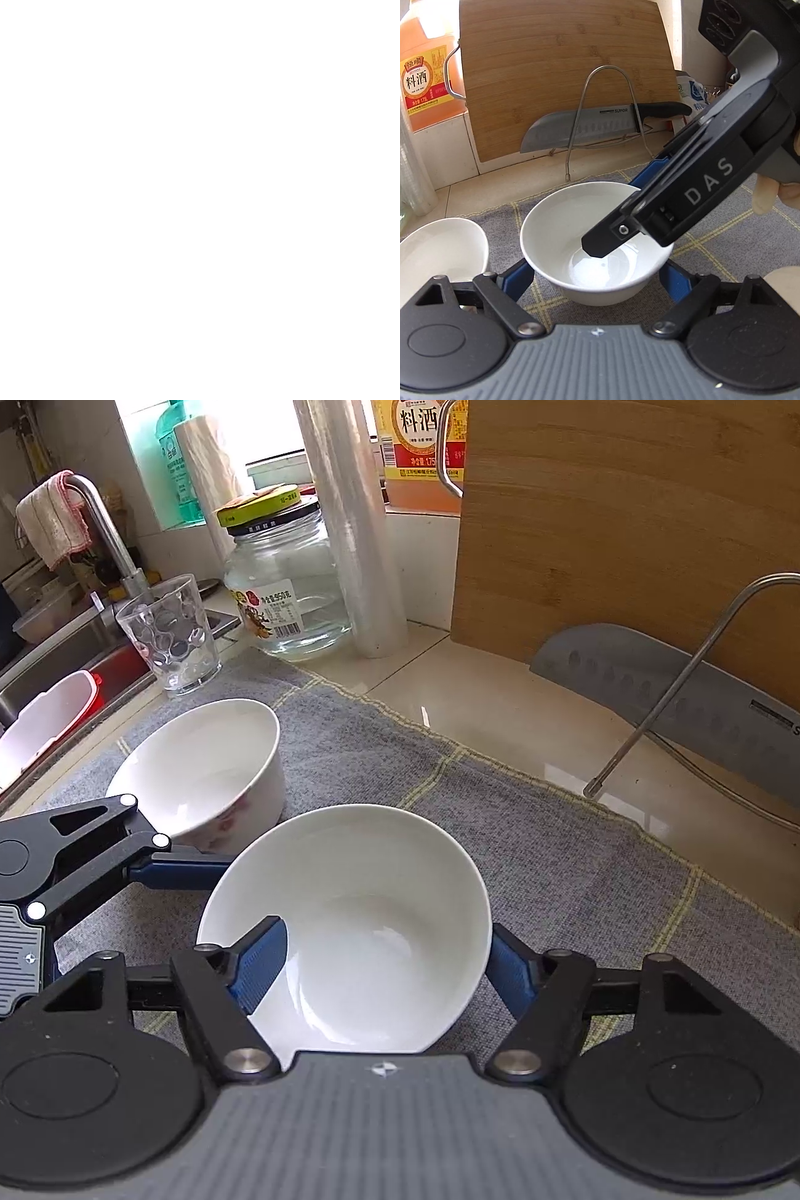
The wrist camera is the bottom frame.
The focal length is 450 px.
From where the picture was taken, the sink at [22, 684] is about 71.2 cm away.
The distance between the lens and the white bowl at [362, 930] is 17.2 cm.
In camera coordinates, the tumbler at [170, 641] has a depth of 35.3 cm.
